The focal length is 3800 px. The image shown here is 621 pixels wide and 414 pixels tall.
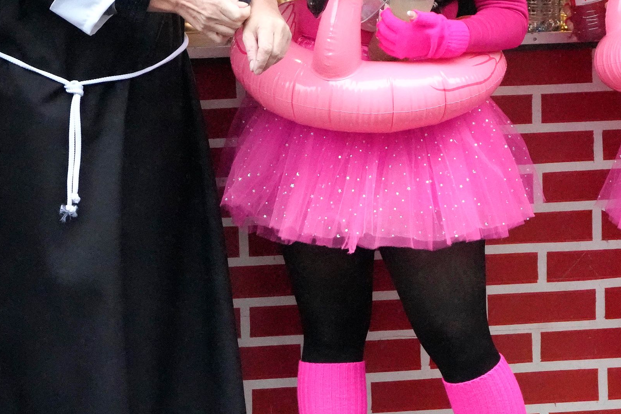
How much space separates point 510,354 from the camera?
878cm

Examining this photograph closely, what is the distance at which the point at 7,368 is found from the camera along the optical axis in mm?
7772

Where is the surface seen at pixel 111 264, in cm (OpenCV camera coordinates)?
(-40, 12, 763)

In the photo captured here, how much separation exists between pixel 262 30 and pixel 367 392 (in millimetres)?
1380

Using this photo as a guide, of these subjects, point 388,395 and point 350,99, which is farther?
point 388,395

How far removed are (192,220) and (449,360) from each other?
2.01ft

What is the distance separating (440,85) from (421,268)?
493mm

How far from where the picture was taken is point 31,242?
302 inches

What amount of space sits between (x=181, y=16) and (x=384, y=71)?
0.54 meters

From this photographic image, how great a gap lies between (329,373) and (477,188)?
0.61 meters

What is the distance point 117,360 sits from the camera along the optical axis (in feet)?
25.2

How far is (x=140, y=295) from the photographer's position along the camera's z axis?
7.79 m

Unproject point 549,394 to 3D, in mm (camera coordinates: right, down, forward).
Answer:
(555, 436, 8846)

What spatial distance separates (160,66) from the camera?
25.6 feet

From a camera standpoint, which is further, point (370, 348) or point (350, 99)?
point (370, 348)

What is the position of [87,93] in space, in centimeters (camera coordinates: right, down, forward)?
(-45, -23, 760)

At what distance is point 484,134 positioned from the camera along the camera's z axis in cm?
782

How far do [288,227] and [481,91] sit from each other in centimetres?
48

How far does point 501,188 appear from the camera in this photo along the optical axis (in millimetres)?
7737

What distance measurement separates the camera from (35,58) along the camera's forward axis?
7594mm
